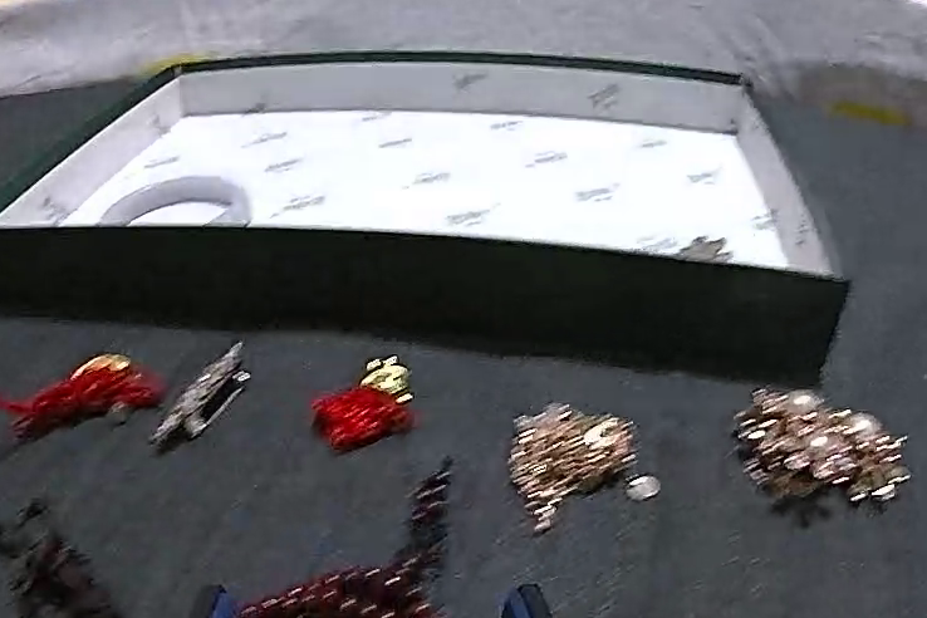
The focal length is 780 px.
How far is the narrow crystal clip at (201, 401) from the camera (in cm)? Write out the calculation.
Real span ≈ 3.9 cm
Edges: (159, 448), (243, 356)
Span in pixels = sqrt((243 - 159)^2 + (448 - 356)^2) = 125 px
Depth = focal length * real span / span in pixels = 780 * 3.9 / 125 = 24.3 cm
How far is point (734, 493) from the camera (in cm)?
18.8
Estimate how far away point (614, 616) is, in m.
0.165
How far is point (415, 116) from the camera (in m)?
0.398
